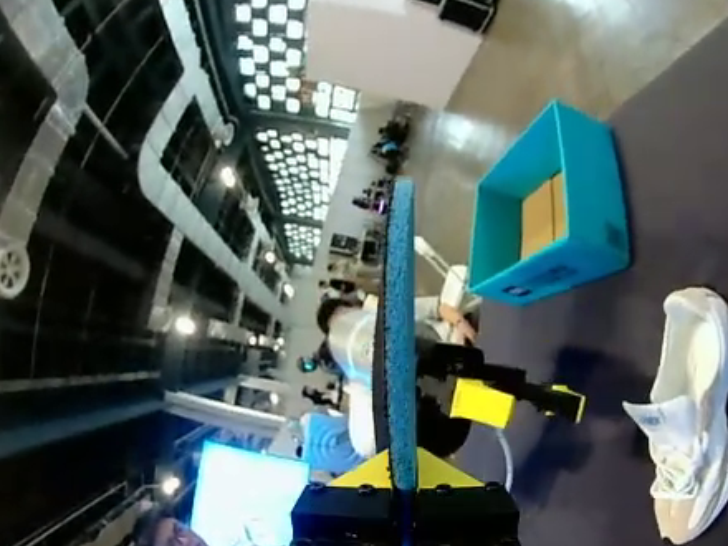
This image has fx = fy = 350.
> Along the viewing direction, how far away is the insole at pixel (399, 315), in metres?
0.1 m
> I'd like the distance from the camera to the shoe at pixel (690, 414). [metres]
0.2 m
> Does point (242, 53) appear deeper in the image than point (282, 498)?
yes
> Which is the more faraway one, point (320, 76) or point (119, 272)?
point (320, 76)
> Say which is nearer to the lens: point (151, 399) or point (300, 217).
point (151, 399)
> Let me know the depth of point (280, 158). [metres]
8.2 m
